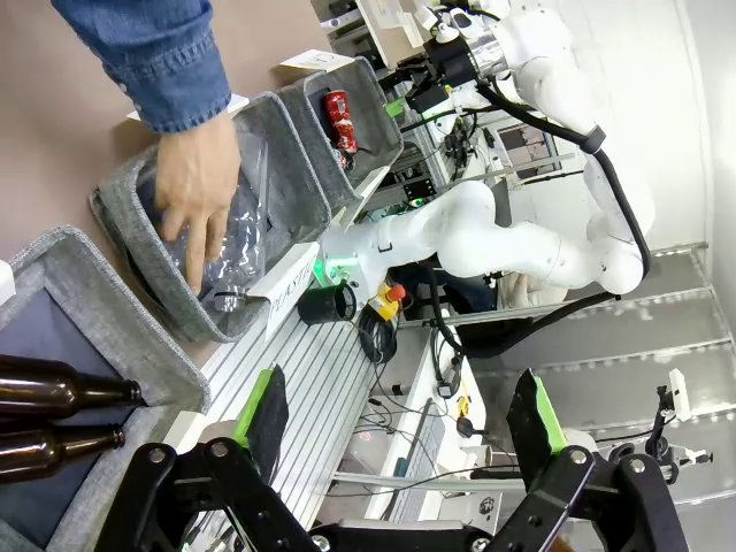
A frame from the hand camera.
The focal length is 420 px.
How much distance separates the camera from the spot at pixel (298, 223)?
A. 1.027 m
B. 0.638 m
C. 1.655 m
B
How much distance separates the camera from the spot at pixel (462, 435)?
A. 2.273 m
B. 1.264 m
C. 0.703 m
B
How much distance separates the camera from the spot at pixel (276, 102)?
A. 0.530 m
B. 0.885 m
A
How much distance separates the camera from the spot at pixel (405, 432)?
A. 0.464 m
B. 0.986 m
B
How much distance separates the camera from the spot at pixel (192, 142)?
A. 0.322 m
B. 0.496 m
A
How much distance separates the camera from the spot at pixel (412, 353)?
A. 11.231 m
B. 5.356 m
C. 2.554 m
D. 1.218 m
D
